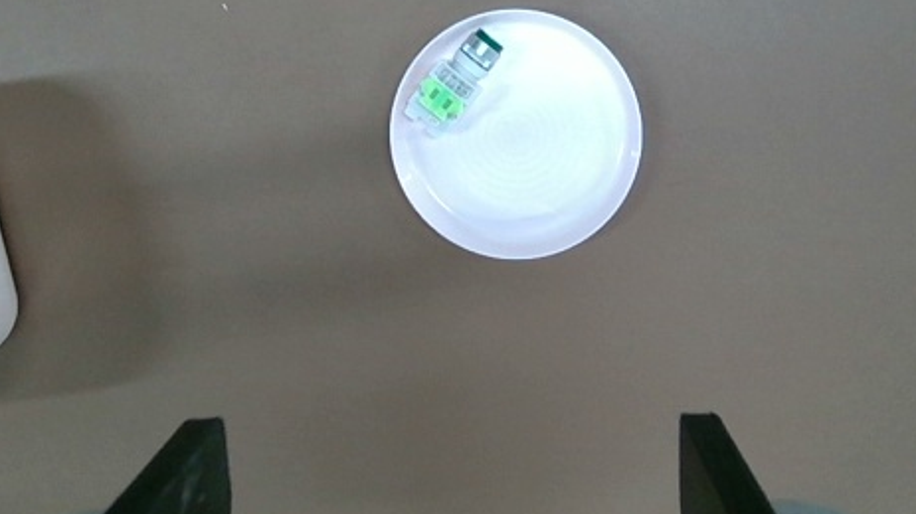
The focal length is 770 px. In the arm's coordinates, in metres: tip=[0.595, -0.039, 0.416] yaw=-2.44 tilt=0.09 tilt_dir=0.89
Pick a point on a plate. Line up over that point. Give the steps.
Plate: at (533, 169)
Going straight down, the gripper lands at: (533, 156)
Offset right in the image ≈ -0.001 m
Offset up in the image ≈ -0.010 m
Image right, in the arm's axes = (cos(yaw), sin(yaw)) = (cos(-2.44), sin(-2.44)) = (-0.764, -0.645)
Image up, in the arm's axes = (-sin(yaw), cos(yaw)) = (0.645, -0.764)
Move = offset right × image right + offset up × image up = -0.001 × (-0.764, -0.645) + (-0.010) × (0.645, -0.764) = (-0.006, 0.008) m
Target = tip + move = (0.595, -0.039) + (-0.006, 0.008) = (0.589, -0.031) m
Distance to move = √((-0.006)² + 0.008²) = 0.010 m
Lined up to begin with (within 0.02 m)? 0.010 < 0.02, so yes
